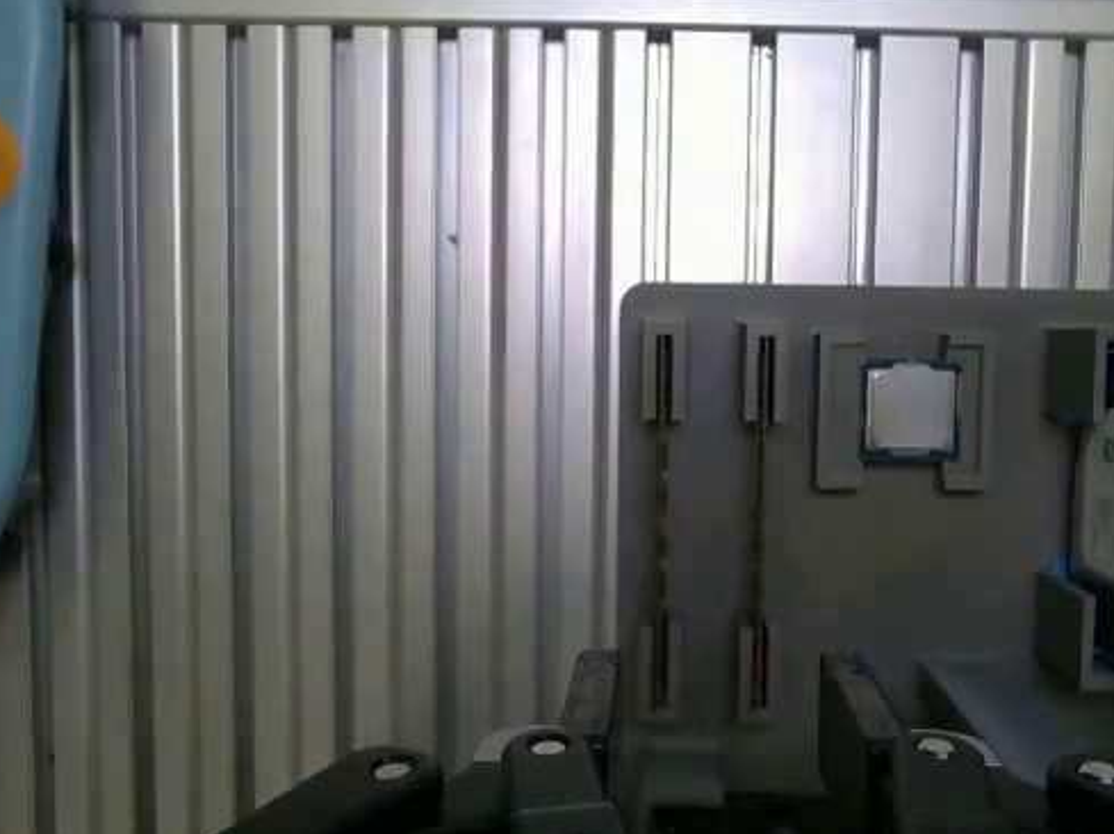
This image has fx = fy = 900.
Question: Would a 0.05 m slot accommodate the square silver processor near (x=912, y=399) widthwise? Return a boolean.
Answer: True

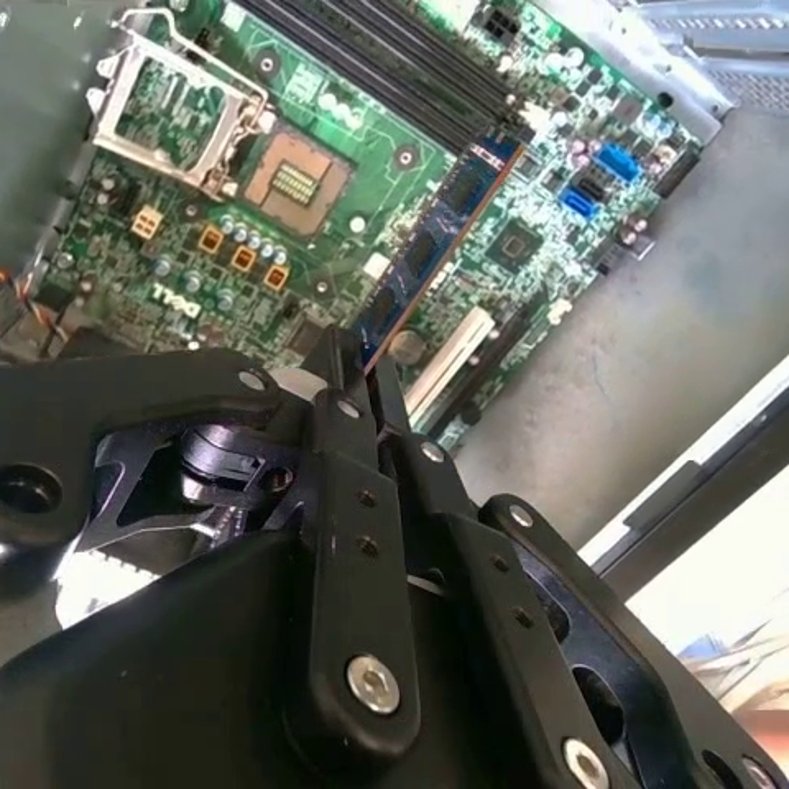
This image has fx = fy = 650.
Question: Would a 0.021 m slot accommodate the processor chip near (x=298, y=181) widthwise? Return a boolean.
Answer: False

